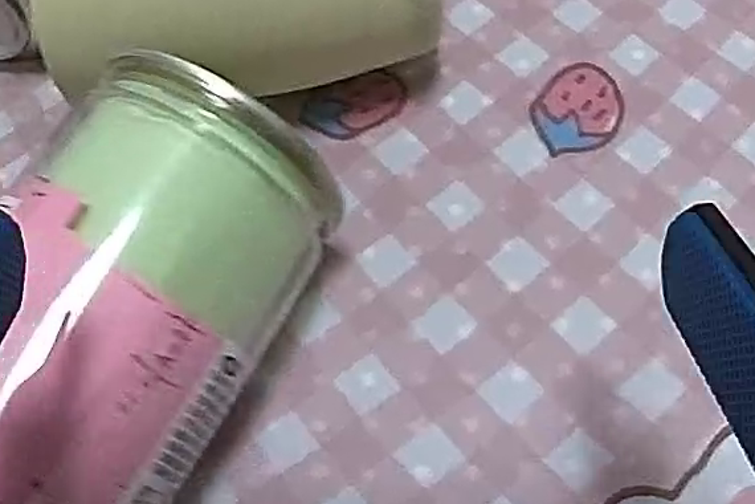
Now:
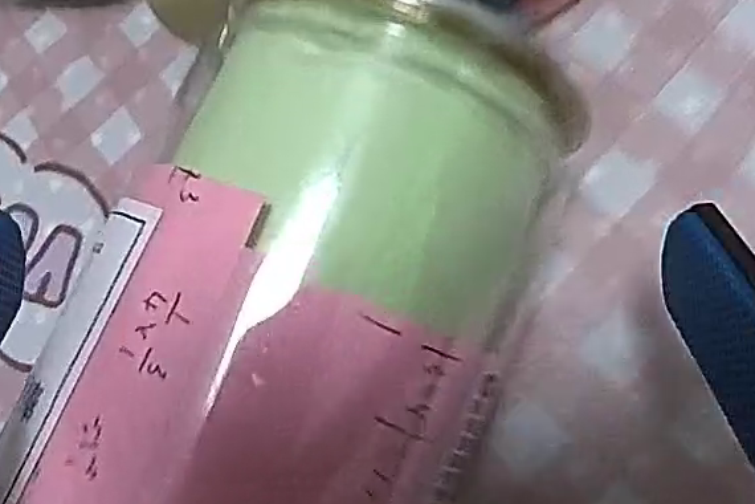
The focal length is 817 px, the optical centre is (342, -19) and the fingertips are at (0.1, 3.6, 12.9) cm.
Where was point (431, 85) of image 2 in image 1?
[223, 155]
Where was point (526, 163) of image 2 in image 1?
[291, 226]
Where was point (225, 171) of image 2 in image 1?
[73, 185]
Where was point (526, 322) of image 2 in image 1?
[298, 354]
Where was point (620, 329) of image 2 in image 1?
[368, 370]
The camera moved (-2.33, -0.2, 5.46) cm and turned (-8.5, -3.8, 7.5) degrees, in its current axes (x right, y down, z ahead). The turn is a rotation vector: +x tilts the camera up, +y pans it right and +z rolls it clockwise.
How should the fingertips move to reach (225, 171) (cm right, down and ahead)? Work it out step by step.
In image 1: (73, 185)
Lens distortion: too large to triangulate
Depth by eye ~ 10.8 cm
Right of the camera = (x - centre x) * depth / focal length = (225 - 342) * 10.8 / 817 = -1.5 cm
Down from the camera = (y - centre y) * depth / focal length = (171 - (-19)) * 10.8 / 817 = 2.5 cm
From the fingertips = (right, down, depth) - fingertips = (-1.5, 2.5, 10.8) - (0.1, 3.6, 12.9) = (-1.6, -1.1, -2.1) cm
Is that point where the fingertips would close? maybe
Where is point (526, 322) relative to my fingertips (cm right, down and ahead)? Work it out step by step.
In image 1: (298, 354)
Lens distortion: too large to triangulate
Depth by eye ~ 14.6 cm
Right of the camera ~ 3.6 cm
Down from the camera ~ 6.6 cm
From the fingertips = (right, down, depth) - fingertips = (3.6, 6.6, 14.6) - (0.1, 3.6, 12.9) = (3.5, 3.0, 1.7) cm
Is that point where the fingertips would close? no
